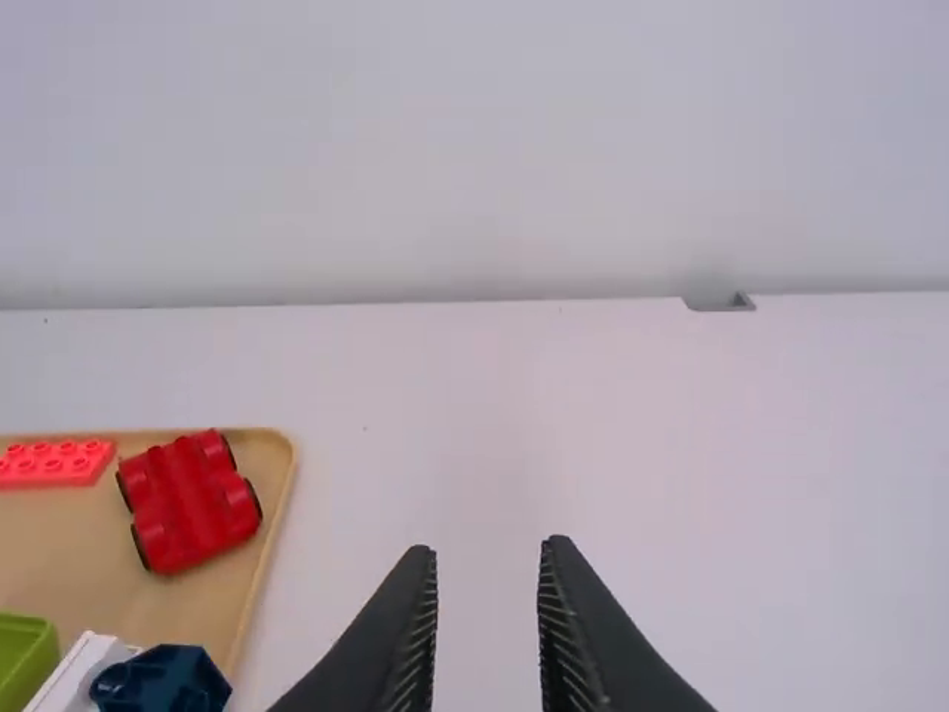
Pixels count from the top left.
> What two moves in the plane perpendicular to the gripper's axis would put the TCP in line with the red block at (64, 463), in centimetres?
Shift 26.8 centimetres to the left and 14.4 centimetres down.
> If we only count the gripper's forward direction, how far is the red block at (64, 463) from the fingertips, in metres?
Roughly 0.227 metres ahead of the tips.
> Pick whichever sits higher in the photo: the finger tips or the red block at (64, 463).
In the photo, the red block at (64, 463) appears higher than the finger tips.
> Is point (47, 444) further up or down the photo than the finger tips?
In the photo, point (47, 444) appears further up.
